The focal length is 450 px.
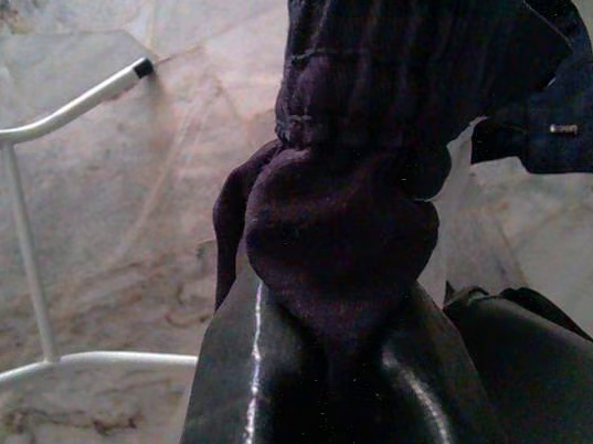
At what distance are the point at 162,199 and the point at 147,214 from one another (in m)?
0.039

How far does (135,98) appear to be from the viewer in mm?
736

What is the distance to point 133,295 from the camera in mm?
750

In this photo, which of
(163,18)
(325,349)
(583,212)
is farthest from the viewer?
(163,18)

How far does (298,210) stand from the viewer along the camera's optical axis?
0.206 ft

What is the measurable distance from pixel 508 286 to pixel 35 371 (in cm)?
64.5

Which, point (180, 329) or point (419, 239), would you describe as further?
point (180, 329)

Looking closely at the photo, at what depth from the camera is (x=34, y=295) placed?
616mm

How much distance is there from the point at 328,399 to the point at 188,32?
74.8 centimetres

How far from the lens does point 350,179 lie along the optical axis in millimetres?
64

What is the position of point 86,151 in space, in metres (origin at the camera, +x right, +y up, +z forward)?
(-0.363, 0.121, 0.764)

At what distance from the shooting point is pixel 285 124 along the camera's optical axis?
6.9cm

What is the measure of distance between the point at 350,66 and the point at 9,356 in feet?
3.180

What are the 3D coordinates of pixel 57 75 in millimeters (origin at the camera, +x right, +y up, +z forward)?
(-421, 258, 774)

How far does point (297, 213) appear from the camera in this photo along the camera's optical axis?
63 mm

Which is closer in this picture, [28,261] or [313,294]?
[313,294]

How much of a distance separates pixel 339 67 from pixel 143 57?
0.758 meters

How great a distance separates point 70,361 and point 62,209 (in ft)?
0.922

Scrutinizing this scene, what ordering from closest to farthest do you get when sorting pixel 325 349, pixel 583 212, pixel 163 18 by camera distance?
pixel 325 349, pixel 583 212, pixel 163 18

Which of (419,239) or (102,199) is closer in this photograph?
(419,239)

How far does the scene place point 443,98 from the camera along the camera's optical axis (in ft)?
0.218

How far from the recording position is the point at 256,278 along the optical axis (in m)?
0.067

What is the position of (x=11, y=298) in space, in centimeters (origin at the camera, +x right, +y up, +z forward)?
(-52.6, -14.2, 81.5)
